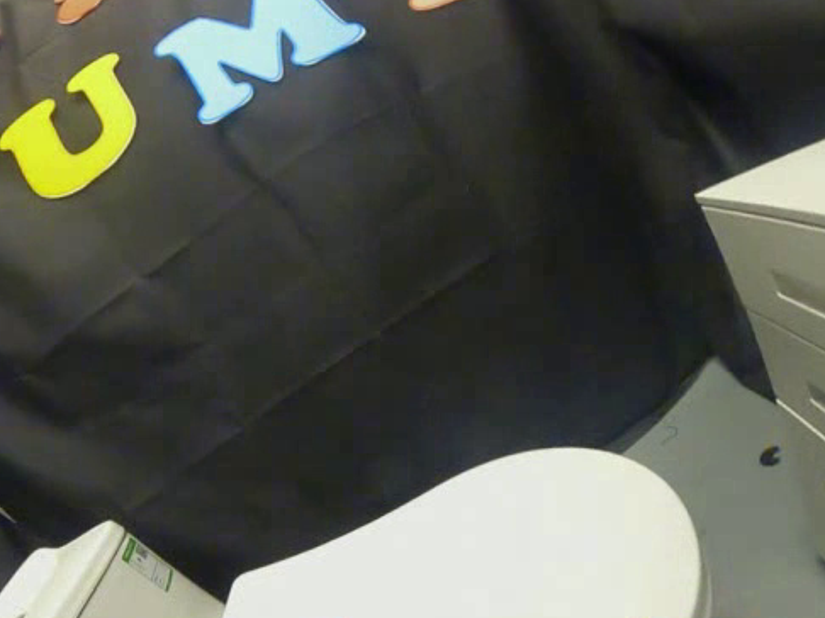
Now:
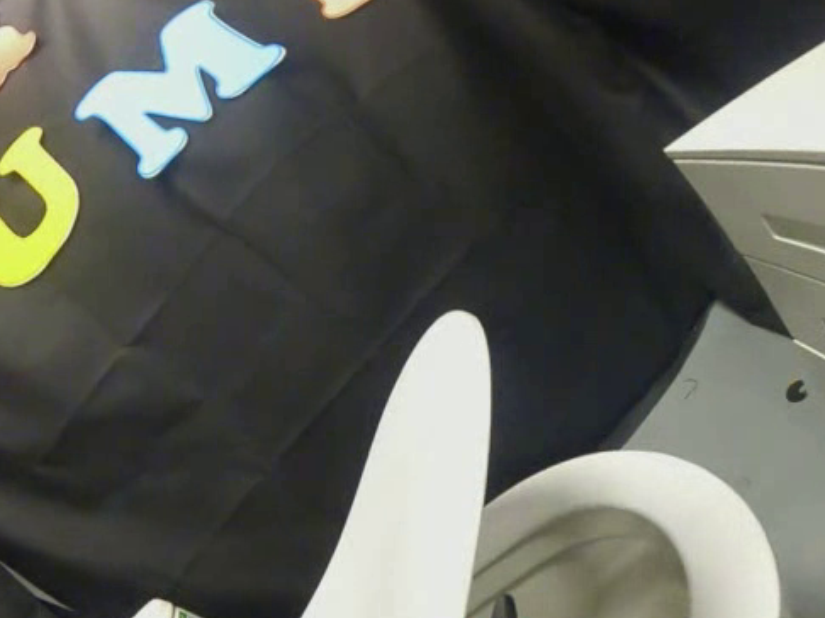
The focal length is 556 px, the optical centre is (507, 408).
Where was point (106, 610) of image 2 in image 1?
[49, 529]
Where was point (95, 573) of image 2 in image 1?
[50, 489]
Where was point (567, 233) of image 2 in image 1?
[589, 259]
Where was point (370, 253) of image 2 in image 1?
[396, 241]
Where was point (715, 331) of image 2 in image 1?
[706, 385]
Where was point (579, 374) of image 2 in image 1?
[568, 397]
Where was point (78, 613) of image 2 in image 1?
[21, 527]
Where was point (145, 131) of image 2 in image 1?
[215, 80]
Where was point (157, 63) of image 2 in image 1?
[243, 18]
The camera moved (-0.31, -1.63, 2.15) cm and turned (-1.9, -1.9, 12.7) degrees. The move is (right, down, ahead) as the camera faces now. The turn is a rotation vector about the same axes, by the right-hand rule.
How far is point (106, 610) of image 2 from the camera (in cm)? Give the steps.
Match in image 1: (49, 529)
Lens distortion: too large to triangulate
Depth ~ 89.7 cm
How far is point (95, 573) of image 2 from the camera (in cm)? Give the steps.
Match in image 1: (50, 489)
Lens distortion: too large to triangulate
Depth ~ 88.9 cm
